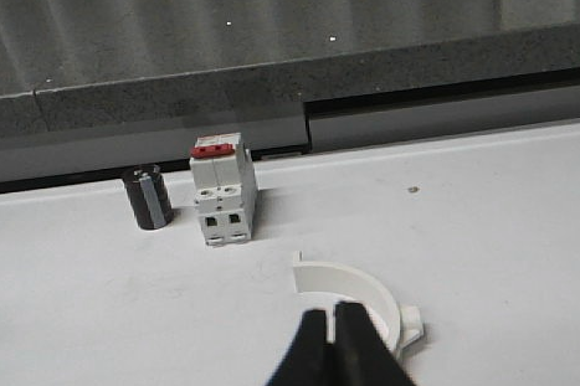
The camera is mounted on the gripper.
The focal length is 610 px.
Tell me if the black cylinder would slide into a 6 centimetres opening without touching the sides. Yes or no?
Yes
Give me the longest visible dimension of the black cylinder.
About 5.0 centimetres
